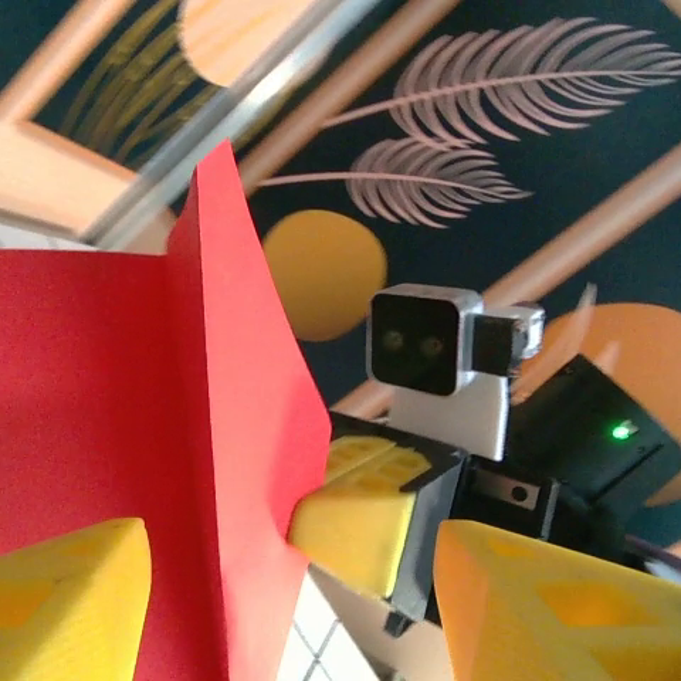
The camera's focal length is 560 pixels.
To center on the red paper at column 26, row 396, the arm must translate left.
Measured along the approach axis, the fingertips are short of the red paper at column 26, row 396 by sixty-eight millimetres.
